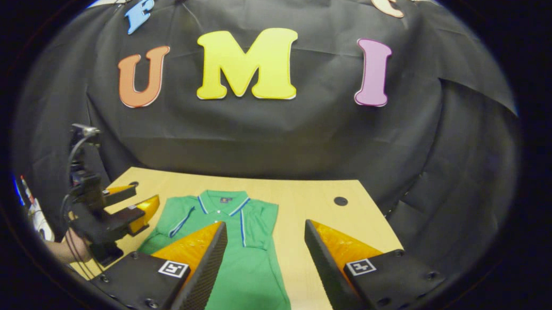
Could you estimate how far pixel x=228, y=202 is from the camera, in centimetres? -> 54.2 cm
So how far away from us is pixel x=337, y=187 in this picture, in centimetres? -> 67.2 cm
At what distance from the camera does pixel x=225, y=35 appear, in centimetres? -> 45.2 cm
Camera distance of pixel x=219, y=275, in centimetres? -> 28.7 cm
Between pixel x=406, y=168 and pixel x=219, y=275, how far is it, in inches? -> 36.7 in
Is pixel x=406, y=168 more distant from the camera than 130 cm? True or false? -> false
